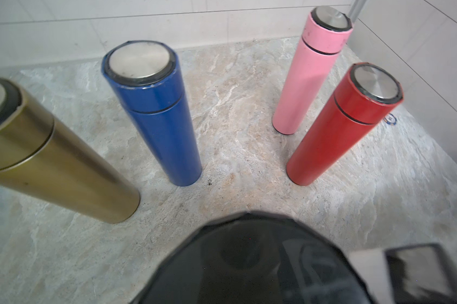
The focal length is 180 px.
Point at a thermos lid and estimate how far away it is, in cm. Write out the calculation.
Location: (328, 16)
Edges: (312, 10), (350, 28)
Size in the image = √((350 - 312)² + (28 - 10)²) = 42 px
Physical size ≈ 5.6 cm
Depth = focal length × physical size / size in the image = 180 × 5.6 / 42 = 24.0 cm
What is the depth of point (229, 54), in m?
0.53
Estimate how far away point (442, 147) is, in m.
0.51
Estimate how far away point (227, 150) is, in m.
0.38
